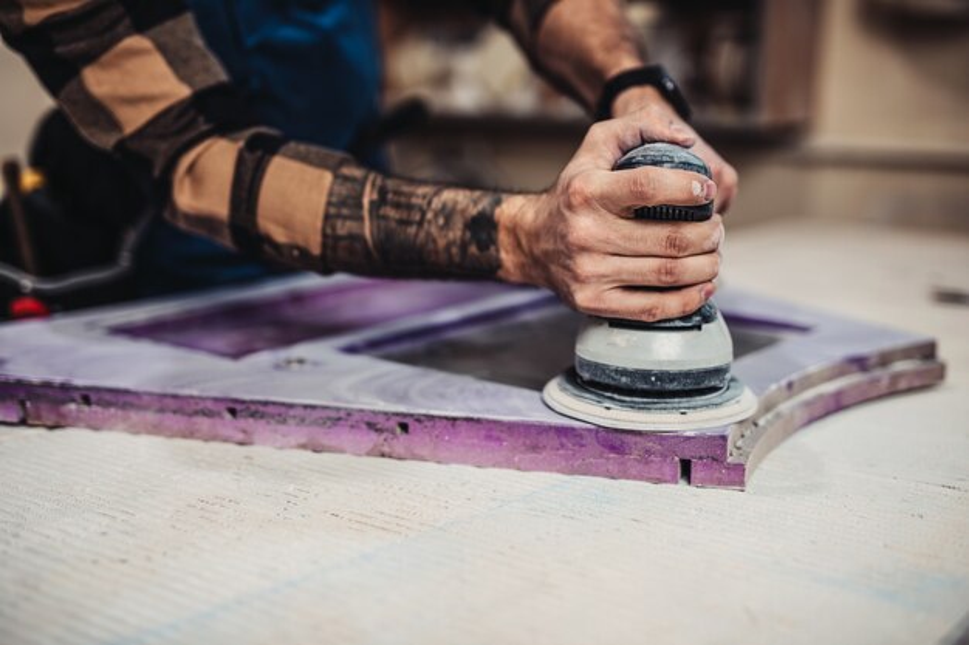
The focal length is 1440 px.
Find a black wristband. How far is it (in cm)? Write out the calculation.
Position in the image: (643, 79)
Edges: (602, 92), (678, 88)
Size in the image = √((678 - 602)² + (92 - 88)²) = 76 px
Actual size ≈ 6.8 cm
Distance = focal length · actual size / size in the image = 1440 · 6.8 / 76 = 128.8 cm
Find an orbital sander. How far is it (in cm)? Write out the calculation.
Position in the image: (653, 350)
Edges: (644, 427), (678, 146)
Size in the image = √((678 - 644)² + (427 - 146)²) = 283 px
Actual size ≈ 19.3 cm
Distance = focal length · actual size / size in the image = 1440 · 19.3 / 283 = 98.2 cm
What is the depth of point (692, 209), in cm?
97.1
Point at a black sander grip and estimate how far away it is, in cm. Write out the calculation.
Position in the image: (669, 214)
Edges: (663, 143), (677, 328)
Size in the image = √((677 - 663)² + (328 - 143)²) = 186 px
Actual size ≈ 12.4 cm
Distance = focal length · actual size / size in the image = 1440 · 12.4 / 186 = 96.0 cm
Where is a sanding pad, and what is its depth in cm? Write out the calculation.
Position in the image: (649, 407)
Edges: (542, 398), (756, 410)
Size in the image = √((756 - 542)² + (410 - 398)²) = 214 px
Actual size ≈ 14.5 cm
Distance = focal length · actual size / size in the image = 1440 · 14.5 / 214 = 97.6 cm
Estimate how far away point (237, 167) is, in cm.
113.4
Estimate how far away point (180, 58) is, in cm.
114.8
